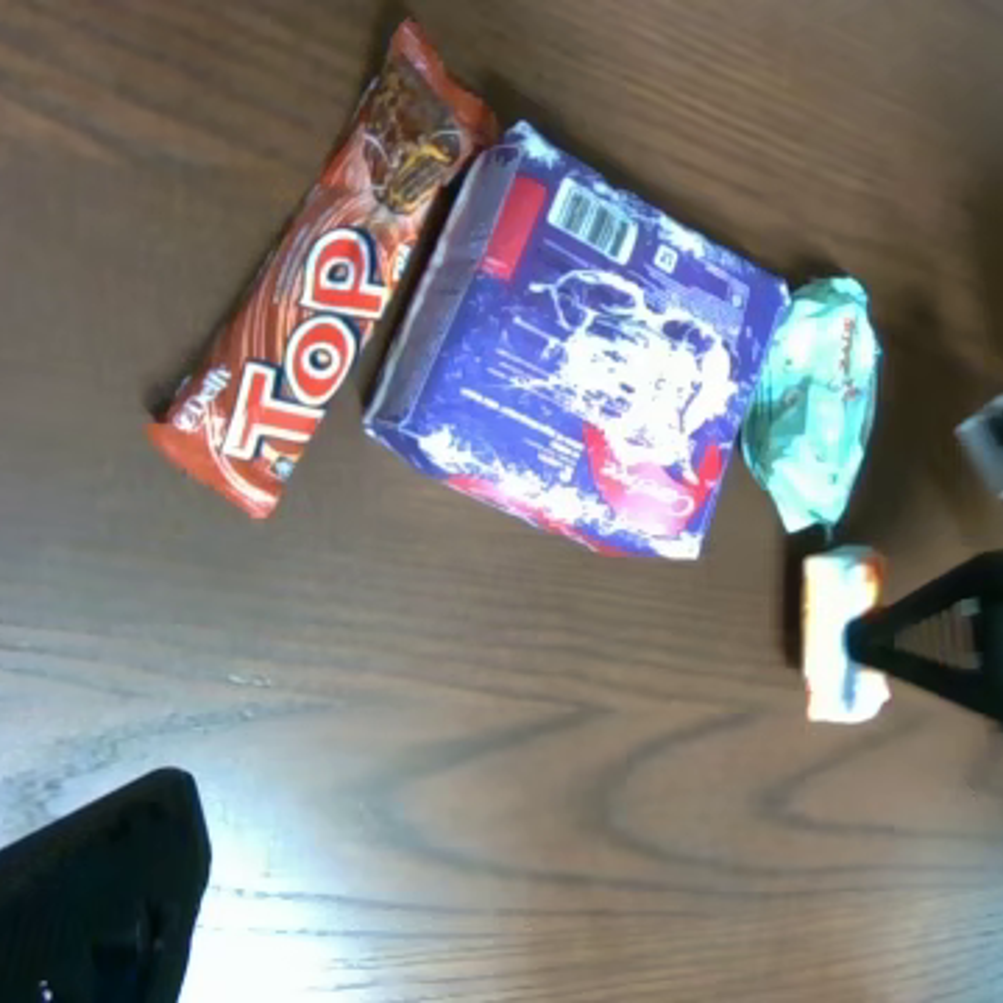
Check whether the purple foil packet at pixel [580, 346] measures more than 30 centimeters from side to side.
no
